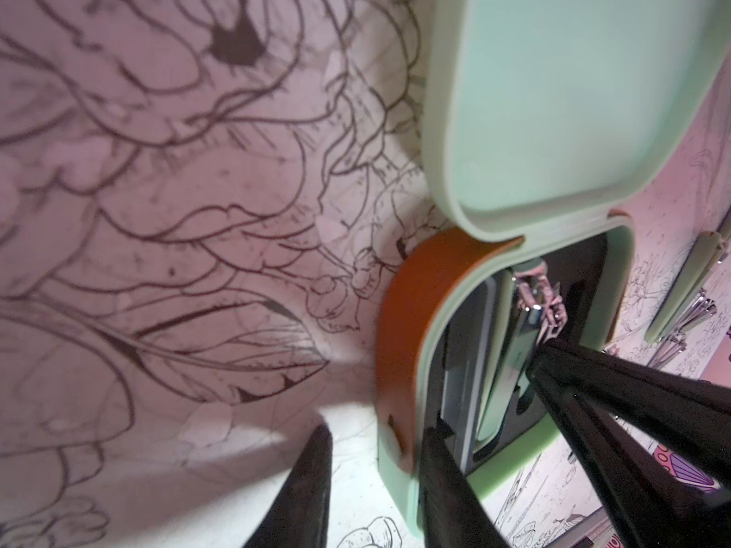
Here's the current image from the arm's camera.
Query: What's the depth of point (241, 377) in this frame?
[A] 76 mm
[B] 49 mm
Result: [A] 76 mm
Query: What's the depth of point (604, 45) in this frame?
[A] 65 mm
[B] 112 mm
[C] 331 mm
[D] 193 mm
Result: [A] 65 mm
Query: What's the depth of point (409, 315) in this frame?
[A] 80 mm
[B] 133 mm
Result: [A] 80 mm
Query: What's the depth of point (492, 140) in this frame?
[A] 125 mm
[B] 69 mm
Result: [B] 69 mm
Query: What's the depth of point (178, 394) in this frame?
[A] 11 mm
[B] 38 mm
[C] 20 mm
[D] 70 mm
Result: [D] 70 mm
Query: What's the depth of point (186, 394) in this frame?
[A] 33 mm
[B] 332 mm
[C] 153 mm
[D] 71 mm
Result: [D] 71 mm
